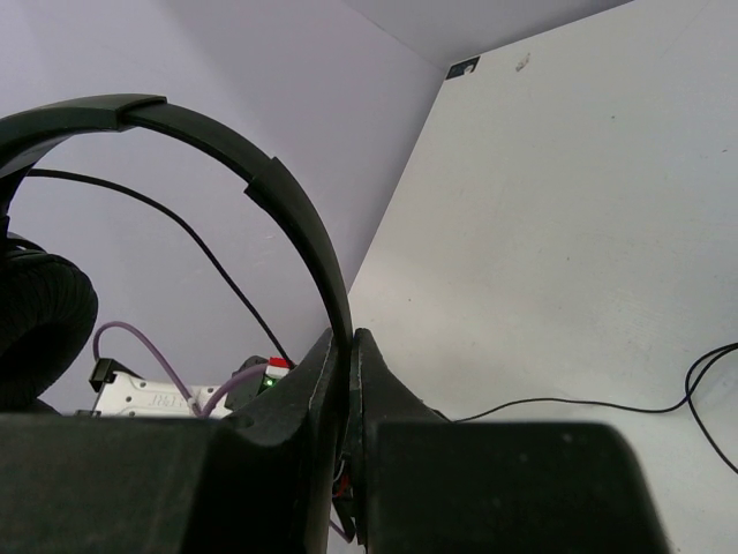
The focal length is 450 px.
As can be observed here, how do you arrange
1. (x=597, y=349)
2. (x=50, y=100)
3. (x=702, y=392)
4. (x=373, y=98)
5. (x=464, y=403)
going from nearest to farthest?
(x=702, y=392), (x=597, y=349), (x=464, y=403), (x=50, y=100), (x=373, y=98)

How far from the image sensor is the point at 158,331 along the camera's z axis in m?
0.920

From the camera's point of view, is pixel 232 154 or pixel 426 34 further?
pixel 426 34

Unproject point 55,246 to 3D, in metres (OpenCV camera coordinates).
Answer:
(-0.570, -0.068, 0.812)

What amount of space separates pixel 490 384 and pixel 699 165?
321 millimetres

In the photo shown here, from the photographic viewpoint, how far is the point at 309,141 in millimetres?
941

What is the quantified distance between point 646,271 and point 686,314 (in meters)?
0.061

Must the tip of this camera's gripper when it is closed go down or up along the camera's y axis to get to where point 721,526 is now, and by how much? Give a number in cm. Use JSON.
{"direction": "down", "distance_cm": 16.0}

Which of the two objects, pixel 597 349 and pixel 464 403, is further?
pixel 464 403

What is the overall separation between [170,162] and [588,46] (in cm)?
72.9

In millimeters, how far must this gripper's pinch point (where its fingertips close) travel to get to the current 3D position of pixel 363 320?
772

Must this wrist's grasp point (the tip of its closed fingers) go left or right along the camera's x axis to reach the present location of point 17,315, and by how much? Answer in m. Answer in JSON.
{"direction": "left", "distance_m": 0.110}

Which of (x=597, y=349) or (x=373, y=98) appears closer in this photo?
(x=597, y=349)

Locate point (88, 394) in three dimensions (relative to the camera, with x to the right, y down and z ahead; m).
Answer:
(-0.542, 0.212, 0.861)

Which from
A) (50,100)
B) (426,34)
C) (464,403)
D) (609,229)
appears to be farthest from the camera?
(426,34)

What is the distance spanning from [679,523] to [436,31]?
2.831ft

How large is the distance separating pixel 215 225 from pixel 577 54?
70.0 cm

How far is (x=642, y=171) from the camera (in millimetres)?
483

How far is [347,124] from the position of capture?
961 mm

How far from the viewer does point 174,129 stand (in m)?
0.103

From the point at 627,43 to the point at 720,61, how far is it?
0.460ft

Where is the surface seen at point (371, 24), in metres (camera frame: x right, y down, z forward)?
(0.005, -0.536, 0.927)

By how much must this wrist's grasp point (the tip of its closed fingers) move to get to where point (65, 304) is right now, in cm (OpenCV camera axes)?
(-10.6, -0.9, 1.5)

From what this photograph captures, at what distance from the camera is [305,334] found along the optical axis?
3.429 feet

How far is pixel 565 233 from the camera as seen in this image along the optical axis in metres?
0.546

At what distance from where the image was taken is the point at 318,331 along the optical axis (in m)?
1.057

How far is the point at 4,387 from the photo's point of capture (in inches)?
6.14
